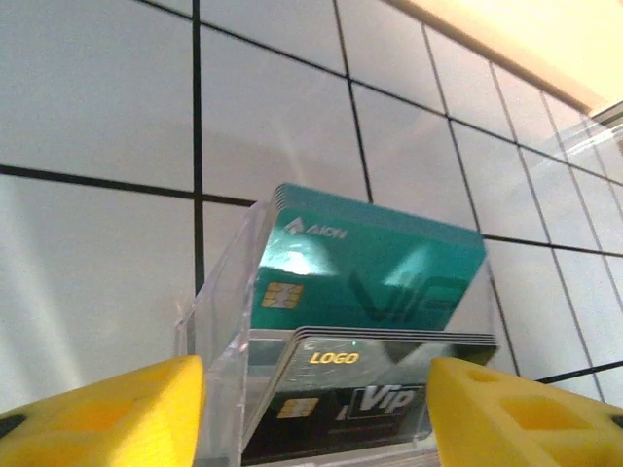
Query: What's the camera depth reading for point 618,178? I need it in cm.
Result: 48.8 cm, roughly.
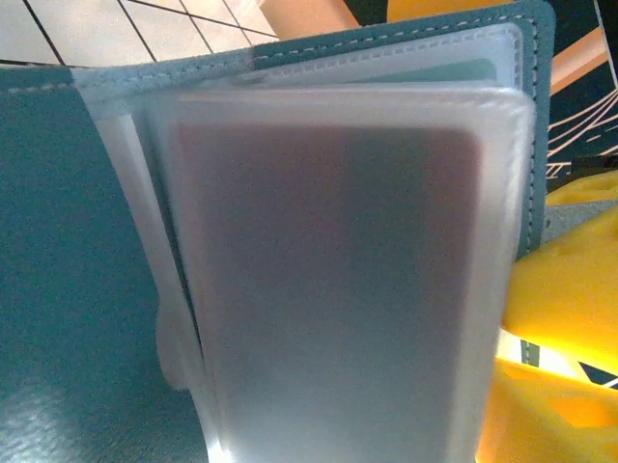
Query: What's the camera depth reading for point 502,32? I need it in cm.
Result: 7.0 cm, roughly.
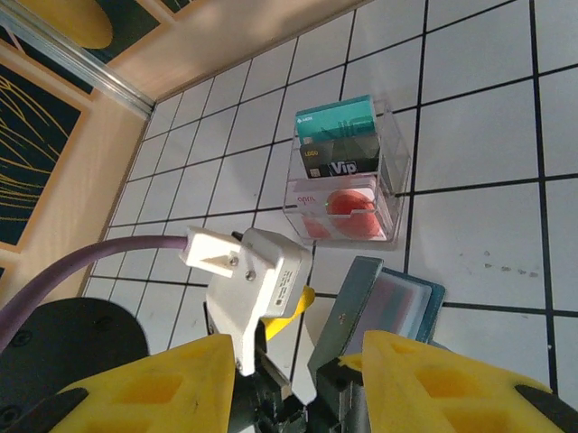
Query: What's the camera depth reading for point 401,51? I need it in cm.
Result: 40.8 cm, roughly.
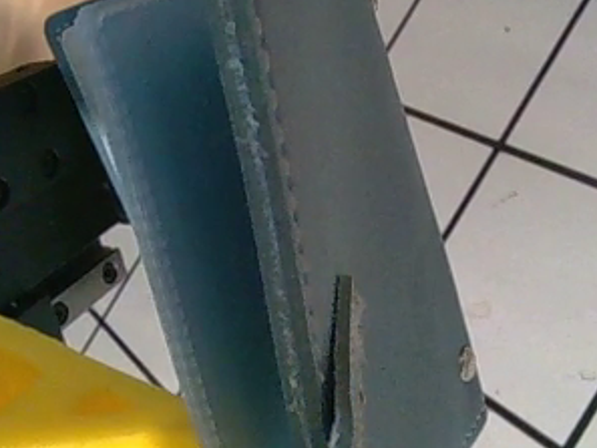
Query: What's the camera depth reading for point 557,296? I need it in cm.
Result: 31.9 cm, roughly.
